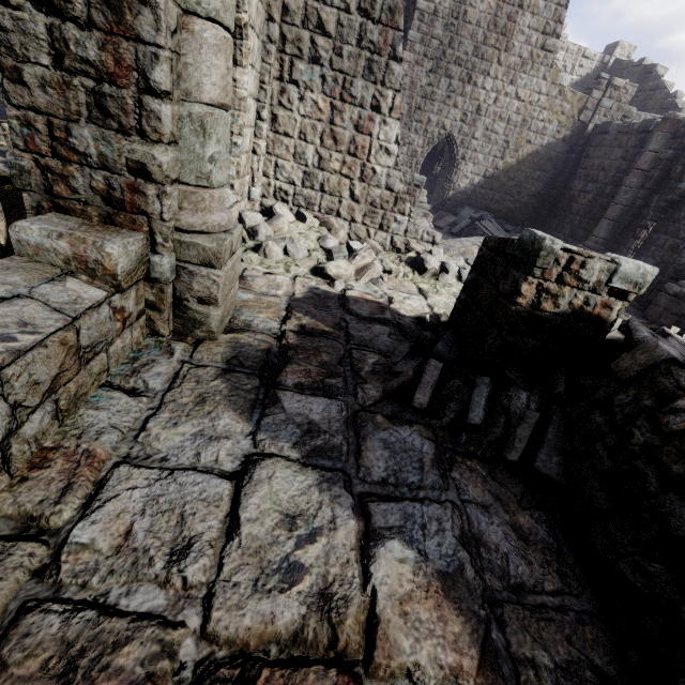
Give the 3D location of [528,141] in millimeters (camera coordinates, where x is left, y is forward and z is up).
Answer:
(-9039, 16672, 9769)

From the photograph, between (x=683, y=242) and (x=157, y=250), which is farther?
(x=683, y=242)

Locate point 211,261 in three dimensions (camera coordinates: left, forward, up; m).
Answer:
(1.41, 3.68, 0.87)

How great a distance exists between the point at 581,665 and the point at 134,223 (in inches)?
194

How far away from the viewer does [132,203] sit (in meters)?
3.23

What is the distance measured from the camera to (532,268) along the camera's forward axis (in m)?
3.59

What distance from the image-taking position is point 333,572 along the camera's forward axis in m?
2.29

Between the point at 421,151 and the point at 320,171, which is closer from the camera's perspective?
the point at 320,171

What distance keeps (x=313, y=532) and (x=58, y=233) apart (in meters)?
3.19

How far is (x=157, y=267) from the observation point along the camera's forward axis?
11.5 ft

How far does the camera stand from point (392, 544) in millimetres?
2562

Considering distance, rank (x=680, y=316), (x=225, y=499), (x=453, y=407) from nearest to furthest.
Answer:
(x=225, y=499) < (x=453, y=407) < (x=680, y=316)

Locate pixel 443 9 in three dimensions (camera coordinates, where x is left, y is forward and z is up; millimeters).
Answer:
(-4086, 13836, 13468)

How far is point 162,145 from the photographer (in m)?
2.99

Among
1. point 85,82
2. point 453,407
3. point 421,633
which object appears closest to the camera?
point 421,633

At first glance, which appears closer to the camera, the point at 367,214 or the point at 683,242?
the point at 367,214

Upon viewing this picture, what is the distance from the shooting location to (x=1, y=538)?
200cm

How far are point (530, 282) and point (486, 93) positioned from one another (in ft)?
54.9

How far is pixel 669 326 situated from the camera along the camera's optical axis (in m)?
6.02

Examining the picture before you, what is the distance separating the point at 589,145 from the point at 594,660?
20.6 m

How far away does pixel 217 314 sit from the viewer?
4.00 meters

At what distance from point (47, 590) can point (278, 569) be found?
49.2 inches

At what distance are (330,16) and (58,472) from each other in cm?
875
